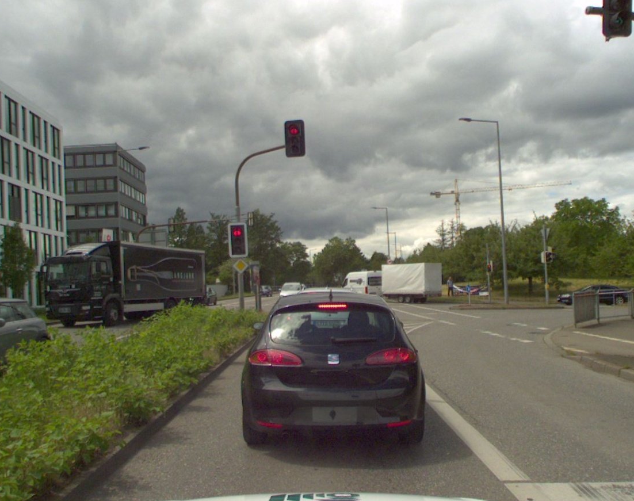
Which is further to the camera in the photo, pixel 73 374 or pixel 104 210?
pixel 104 210

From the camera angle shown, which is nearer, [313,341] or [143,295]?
[313,341]

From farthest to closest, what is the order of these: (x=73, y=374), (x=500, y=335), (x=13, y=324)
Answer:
(x=500, y=335) > (x=13, y=324) > (x=73, y=374)

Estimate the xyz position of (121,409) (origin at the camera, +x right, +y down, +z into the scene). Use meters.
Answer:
(-1.96, 1.58, 5.47)

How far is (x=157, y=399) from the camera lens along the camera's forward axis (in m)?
5.70

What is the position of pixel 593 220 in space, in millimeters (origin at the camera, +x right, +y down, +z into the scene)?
(30623, -3134, 62873)

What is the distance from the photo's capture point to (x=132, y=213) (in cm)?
7931

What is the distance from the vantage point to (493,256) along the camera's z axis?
47.0 m

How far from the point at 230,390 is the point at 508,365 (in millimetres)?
5234

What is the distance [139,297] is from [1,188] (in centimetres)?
2714

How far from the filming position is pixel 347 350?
493 cm

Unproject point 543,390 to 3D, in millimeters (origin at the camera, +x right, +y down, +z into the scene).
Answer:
(3135, 1943, 7718)

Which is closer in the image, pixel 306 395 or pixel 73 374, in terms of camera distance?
pixel 306 395

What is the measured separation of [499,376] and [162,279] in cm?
1975

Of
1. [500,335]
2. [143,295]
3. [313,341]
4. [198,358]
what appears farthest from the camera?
[143,295]

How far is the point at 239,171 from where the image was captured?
62.1 feet

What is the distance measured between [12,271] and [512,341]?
31.0m

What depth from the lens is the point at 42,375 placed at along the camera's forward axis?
6.63 m

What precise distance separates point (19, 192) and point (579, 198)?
58.9 metres

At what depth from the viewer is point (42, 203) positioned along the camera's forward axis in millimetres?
50671

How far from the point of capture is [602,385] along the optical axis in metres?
8.08

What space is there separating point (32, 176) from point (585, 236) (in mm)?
56344

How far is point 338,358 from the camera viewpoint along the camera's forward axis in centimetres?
484
